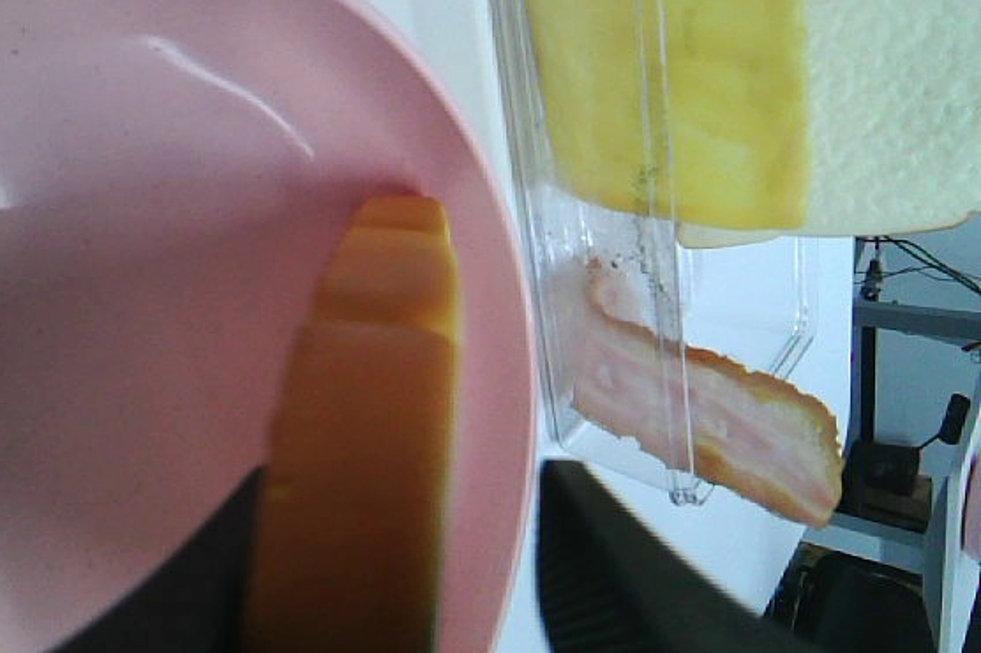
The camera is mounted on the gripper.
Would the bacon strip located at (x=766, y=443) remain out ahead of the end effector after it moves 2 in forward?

yes

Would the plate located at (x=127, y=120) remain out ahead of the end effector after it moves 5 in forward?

no

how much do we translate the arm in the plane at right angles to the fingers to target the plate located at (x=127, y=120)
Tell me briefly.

Go 2.0 in to the left and 1.8 in up.

